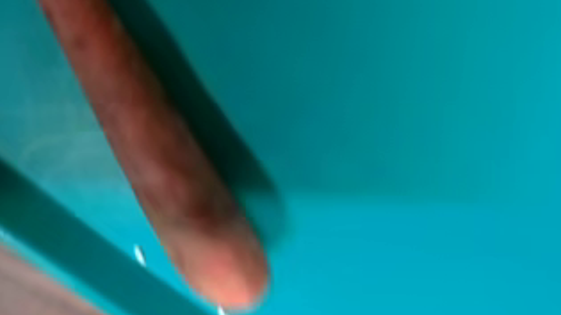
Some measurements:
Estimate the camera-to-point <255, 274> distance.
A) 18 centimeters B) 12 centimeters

A)

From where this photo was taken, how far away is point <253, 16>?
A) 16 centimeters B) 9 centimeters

A)

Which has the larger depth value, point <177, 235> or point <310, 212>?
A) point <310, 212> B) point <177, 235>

A)

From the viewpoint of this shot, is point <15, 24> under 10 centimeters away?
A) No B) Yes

A)

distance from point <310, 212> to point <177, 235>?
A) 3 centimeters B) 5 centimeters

B)

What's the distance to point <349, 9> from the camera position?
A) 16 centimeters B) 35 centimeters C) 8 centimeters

A)

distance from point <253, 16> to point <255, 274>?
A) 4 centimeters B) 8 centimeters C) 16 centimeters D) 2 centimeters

B)

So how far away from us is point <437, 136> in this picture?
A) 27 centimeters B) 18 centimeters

B)

